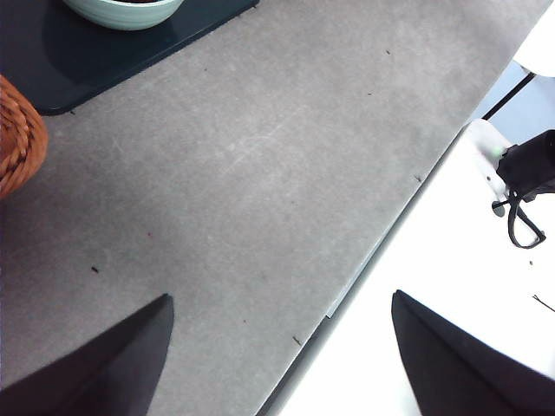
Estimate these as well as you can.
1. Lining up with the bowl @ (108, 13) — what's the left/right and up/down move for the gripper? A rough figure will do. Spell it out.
left: thirteen centimetres / up: ten centimetres
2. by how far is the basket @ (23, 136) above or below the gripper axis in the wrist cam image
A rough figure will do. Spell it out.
up: three centimetres
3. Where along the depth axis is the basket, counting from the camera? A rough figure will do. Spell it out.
twenty-two centimetres
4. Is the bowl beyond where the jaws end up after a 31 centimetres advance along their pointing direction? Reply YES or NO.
NO
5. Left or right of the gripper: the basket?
left
